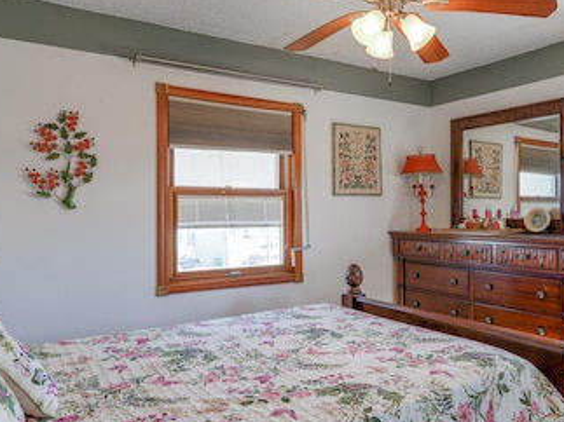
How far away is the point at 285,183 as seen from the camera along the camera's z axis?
3.89 meters

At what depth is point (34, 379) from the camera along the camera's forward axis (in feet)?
5.21

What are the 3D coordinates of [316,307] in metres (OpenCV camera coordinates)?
(0.22, 0.56, 2.98)

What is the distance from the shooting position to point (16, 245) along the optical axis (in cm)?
305

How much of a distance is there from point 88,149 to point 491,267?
8.48 ft

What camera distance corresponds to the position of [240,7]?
10.1 ft

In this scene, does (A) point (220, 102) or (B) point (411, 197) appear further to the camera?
(B) point (411, 197)

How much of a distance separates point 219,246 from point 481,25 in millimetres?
2253

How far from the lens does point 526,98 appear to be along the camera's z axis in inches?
141

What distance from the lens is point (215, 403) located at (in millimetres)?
1637

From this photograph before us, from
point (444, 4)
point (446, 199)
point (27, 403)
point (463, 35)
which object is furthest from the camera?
point (446, 199)

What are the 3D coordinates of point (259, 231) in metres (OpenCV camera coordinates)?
(-0.14, 0.15, 3.80)

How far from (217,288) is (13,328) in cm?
113

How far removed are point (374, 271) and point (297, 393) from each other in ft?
8.55

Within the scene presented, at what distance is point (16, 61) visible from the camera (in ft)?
10.0

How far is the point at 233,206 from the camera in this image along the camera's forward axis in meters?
3.72

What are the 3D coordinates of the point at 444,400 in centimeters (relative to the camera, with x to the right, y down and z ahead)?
(51, 59, 155)

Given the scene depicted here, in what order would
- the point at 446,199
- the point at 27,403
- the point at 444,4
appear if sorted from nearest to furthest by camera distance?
the point at 27,403
the point at 444,4
the point at 446,199

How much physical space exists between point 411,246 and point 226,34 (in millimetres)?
2051

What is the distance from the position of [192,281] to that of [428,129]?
2.42m

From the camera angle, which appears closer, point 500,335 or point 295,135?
point 500,335

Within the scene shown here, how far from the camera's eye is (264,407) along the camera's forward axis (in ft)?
5.14
